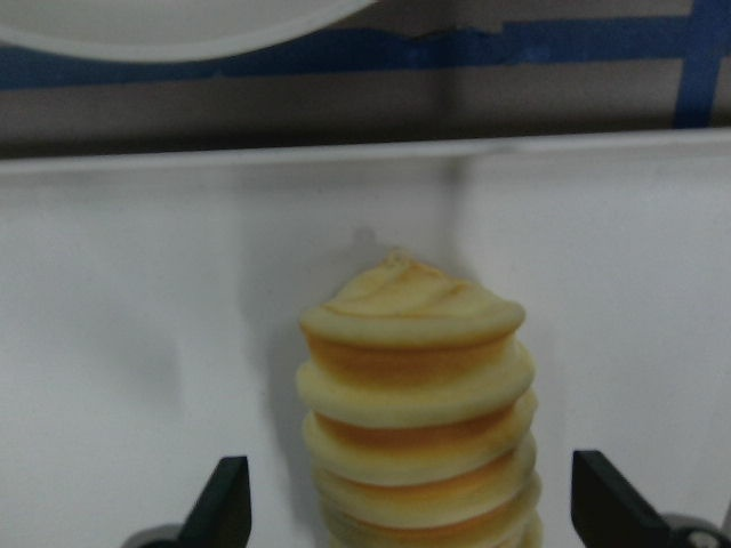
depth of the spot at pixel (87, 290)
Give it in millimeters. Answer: approximately 154 mm
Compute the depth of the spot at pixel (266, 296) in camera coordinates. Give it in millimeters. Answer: approximately 156 mm
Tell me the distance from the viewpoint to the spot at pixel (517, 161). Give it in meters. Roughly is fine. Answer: approximately 0.14 m
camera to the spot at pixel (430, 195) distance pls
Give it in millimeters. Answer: approximately 144 mm
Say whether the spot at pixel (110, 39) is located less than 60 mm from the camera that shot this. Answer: nope
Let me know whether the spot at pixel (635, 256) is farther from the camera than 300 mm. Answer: nope
